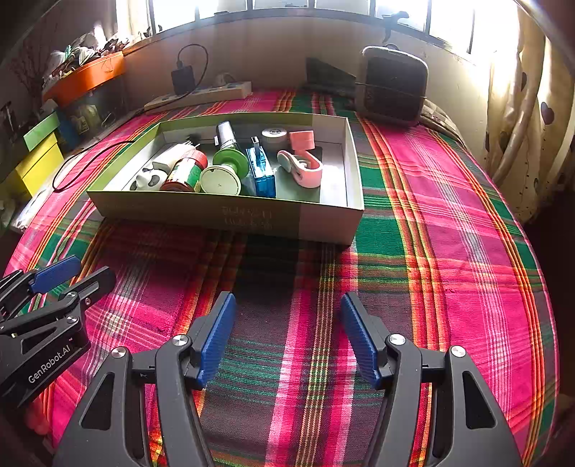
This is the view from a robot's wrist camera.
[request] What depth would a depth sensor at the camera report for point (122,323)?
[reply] Approximately 11.0cm
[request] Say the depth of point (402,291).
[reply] Approximately 12.6cm
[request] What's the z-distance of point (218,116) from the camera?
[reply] Approximately 22.2cm
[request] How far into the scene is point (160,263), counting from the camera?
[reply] Approximately 14.0cm
